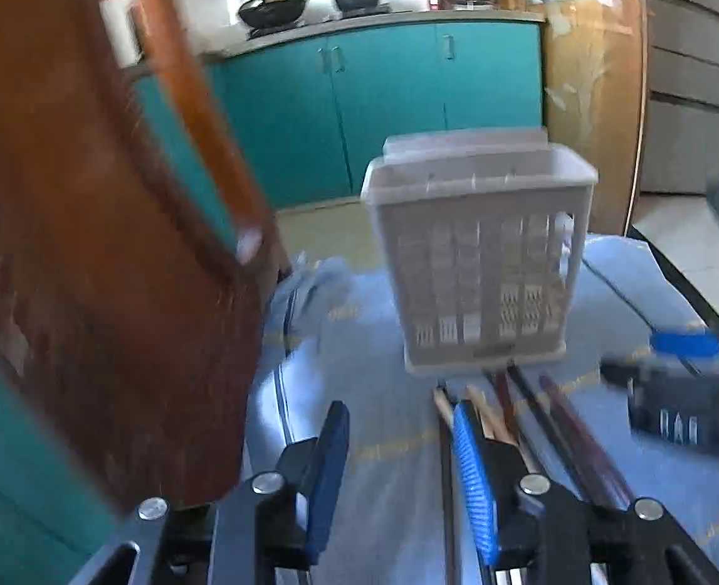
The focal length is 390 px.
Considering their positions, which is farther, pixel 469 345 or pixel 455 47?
pixel 455 47

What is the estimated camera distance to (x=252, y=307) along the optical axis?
292mm

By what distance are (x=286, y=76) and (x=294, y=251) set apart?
703 millimetres

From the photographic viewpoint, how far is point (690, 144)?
1195 mm

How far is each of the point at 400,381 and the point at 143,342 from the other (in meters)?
0.20

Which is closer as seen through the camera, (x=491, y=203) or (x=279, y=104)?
(x=491, y=203)

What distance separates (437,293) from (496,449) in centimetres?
18.4

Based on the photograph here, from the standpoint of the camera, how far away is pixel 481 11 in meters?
1.15

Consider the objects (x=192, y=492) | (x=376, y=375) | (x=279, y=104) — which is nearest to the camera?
(x=192, y=492)

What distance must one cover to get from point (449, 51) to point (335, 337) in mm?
1387

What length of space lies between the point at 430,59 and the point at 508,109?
385 millimetres

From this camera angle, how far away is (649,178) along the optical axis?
1.34 metres

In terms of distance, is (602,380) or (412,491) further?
(602,380)

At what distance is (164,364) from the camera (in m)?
0.18

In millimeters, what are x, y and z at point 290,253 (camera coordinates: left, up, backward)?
(256, 143, -1411)

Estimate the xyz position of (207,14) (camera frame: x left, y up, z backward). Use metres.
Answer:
(0.814, 1.422, -1.486)

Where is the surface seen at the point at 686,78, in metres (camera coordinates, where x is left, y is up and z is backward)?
(-1.377, 0.986, -1.026)

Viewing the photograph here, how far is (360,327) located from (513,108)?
4.754ft

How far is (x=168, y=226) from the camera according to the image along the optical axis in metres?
0.22

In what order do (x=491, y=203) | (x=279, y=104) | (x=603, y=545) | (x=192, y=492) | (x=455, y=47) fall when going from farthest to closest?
(x=279, y=104), (x=455, y=47), (x=491, y=203), (x=192, y=492), (x=603, y=545)

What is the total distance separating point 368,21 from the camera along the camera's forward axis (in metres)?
1.20

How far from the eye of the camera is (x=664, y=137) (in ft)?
3.95

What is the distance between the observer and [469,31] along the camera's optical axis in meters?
1.21
